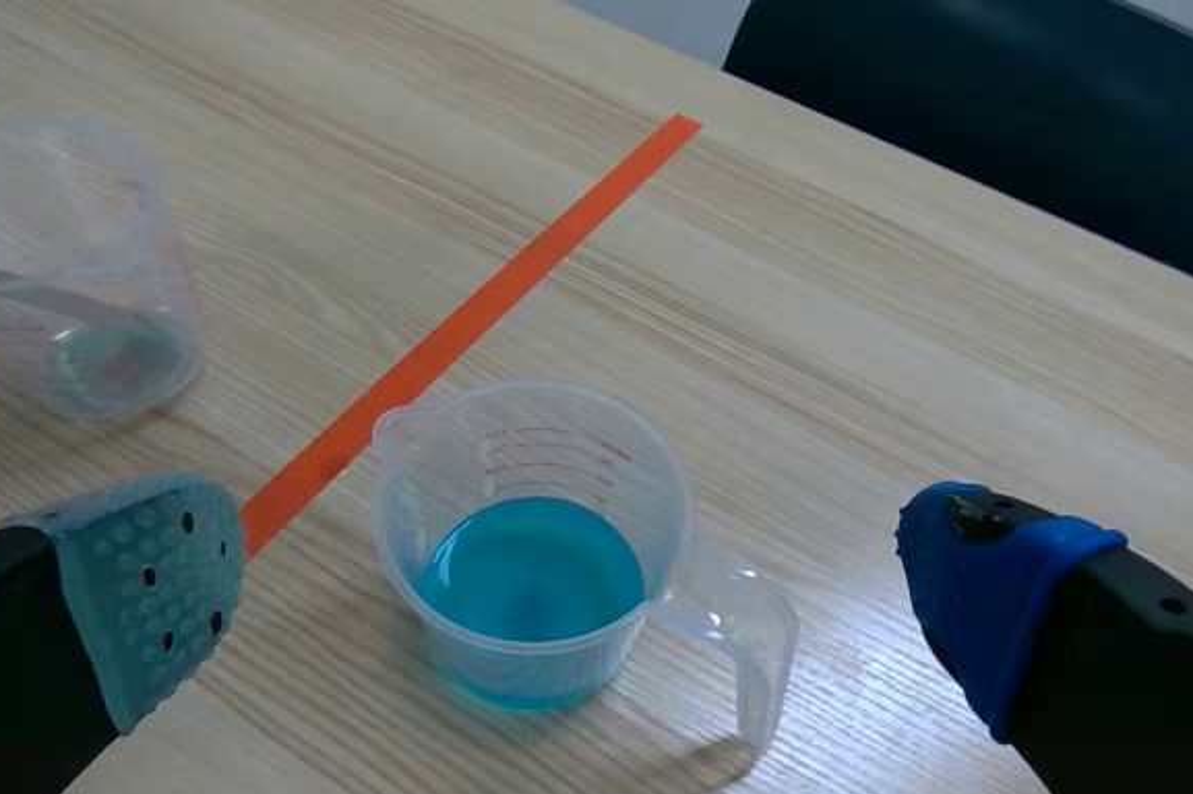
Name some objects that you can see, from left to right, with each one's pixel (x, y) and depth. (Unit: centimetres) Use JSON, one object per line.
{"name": "orange tape strip", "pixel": [342, 441], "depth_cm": 34.6}
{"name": "clear plastic measuring cup", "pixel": [441, 462], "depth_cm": 26.5}

